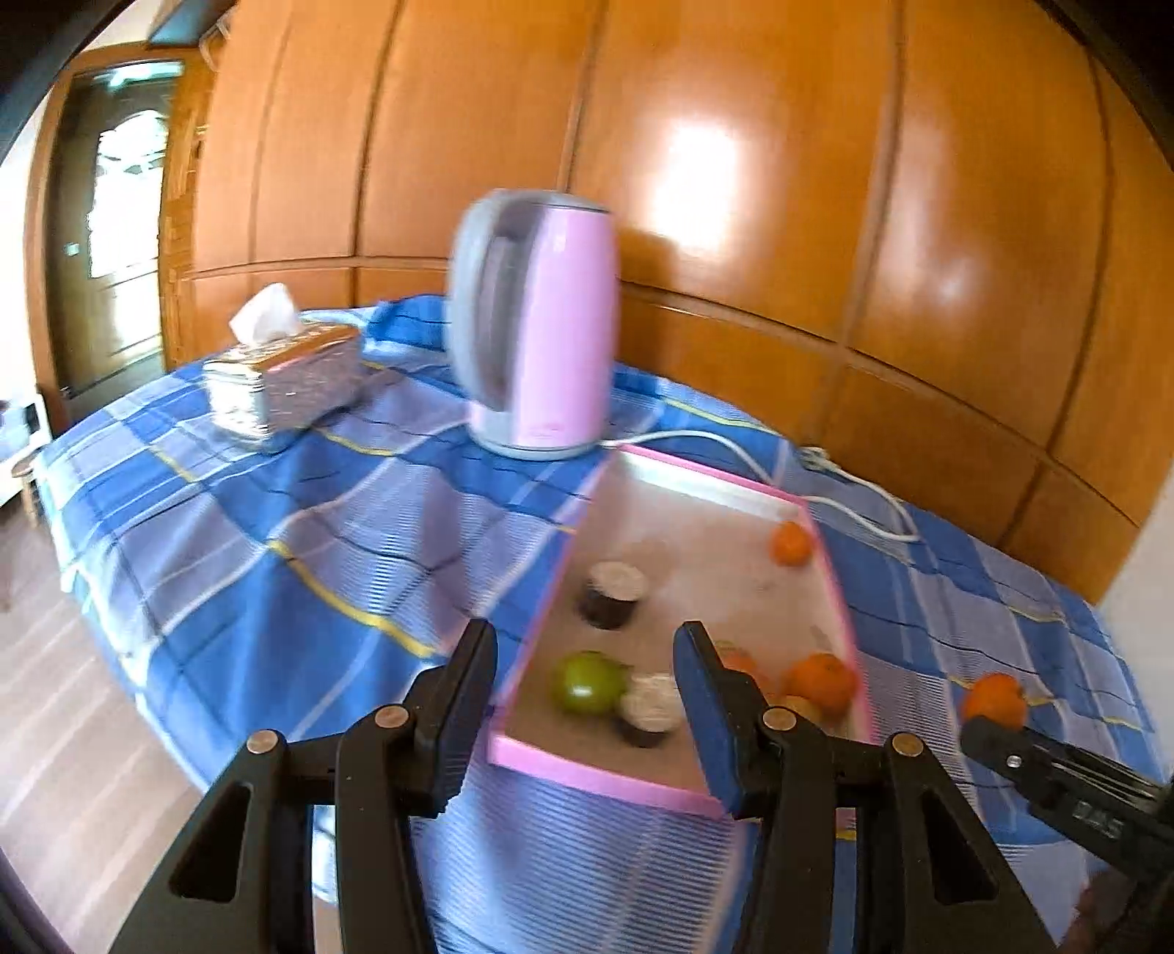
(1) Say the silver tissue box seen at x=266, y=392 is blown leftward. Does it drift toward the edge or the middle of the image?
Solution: the edge
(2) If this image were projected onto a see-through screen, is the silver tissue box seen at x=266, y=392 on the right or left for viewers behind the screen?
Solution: right
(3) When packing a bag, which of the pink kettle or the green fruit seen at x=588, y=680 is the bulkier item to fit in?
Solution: the pink kettle
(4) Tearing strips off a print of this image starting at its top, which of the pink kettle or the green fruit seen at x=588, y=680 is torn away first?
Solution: the pink kettle
